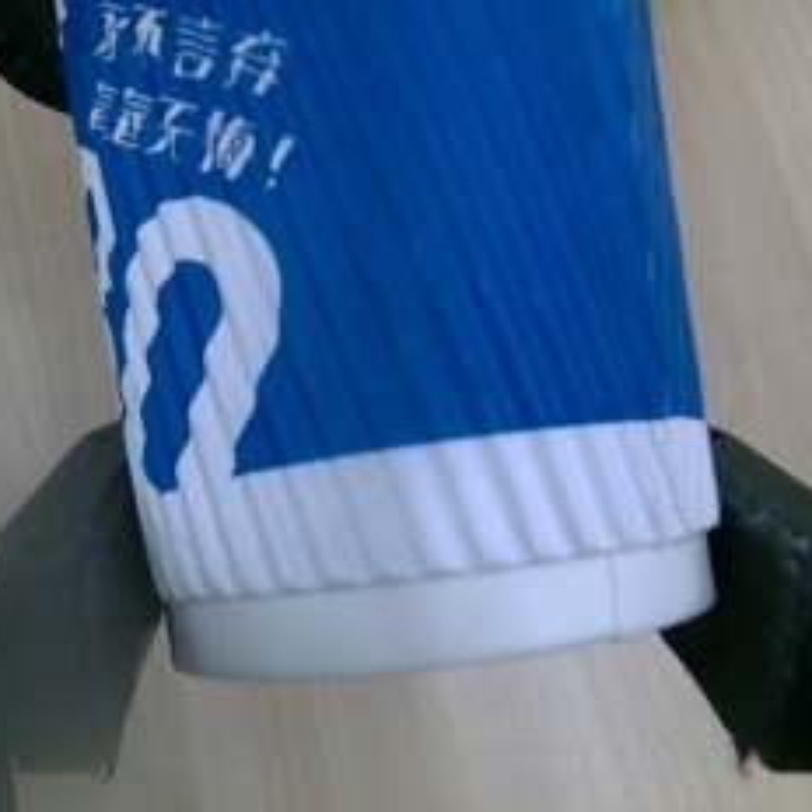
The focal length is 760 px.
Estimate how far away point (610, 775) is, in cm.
17.0
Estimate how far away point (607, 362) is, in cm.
6.2
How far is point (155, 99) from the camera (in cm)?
6.2
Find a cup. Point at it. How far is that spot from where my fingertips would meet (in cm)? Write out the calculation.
Where the fingertips would meet: at (387, 462), depth ≈ 11.2 cm
Cup: at (376, 169), depth ≈ 5.8 cm
Forward = object depth - fingertip depth = 5.8 - 11.2 = -5.4 cm
Right of the fingertips ≈ -0.5 cm
Down from the fingertips ≈ -2.6 cm
Distance = √(forward² + right² + down²) = √((-5.4)² + (-0.5)² + (-2.6)²) = 6.0 cm
